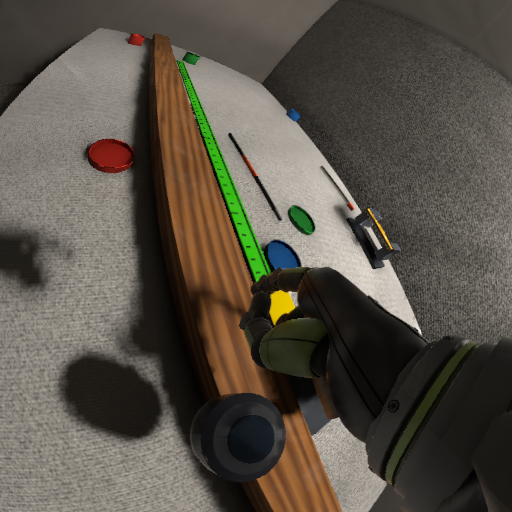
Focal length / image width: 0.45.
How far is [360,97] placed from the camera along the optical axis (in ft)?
4.640

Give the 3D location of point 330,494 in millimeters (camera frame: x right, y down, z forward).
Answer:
(126, 403, 224)

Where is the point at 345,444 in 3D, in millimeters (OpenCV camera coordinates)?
(199, 419, 366)

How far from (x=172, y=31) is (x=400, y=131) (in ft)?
7.309

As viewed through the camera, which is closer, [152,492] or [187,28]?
[152,492]

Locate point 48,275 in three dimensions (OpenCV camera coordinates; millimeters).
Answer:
(-298, 28, 236)

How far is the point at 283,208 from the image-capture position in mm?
695

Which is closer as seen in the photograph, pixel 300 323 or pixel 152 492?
pixel 300 323

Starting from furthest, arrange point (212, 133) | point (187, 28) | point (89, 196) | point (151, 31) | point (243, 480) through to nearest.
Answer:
point (187, 28) → point (151, 31) → point (212, 133) → point (89, 196) → point (243, 480)

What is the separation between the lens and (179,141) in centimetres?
47.0

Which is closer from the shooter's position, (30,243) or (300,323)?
(300,323)

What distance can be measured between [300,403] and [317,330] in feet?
1.127

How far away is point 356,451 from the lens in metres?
0.367

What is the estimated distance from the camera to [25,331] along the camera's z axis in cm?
18.1

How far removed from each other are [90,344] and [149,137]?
1.680 ft

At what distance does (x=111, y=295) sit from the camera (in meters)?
0.288

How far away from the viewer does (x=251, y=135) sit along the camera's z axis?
878 millimetres

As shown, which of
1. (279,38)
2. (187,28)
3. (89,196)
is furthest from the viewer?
(279,38)

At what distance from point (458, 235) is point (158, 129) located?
155.5 cm

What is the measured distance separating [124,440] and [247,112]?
1.297 metres

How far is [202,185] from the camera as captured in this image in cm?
43.6

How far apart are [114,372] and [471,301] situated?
5.354 feet

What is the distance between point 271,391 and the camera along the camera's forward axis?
0.960 feet
